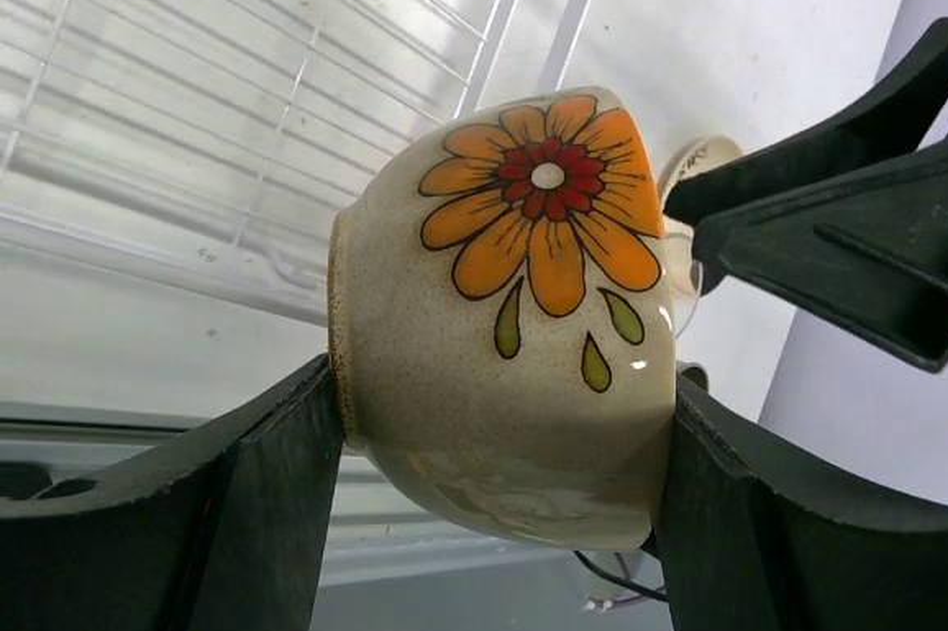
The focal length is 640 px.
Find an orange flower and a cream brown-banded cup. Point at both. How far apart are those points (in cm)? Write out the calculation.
Orange flower: at (551, 186), depth ≈ 12.1 cm
Cream brown-banded cup: at (501, 338), depth ≈ 11.2 cm
Difference in the image plane ≈ 2.9 cm
Depth difference = 12.1 − 11.2 = 0.9 cm
Straight-line distance = √(difference in the image plane² + depth difference²) = √(2.9² + 0.9²) = 3.0 cm
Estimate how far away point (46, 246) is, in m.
0.27
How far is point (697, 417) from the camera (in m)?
0.10
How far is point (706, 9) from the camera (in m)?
0.54
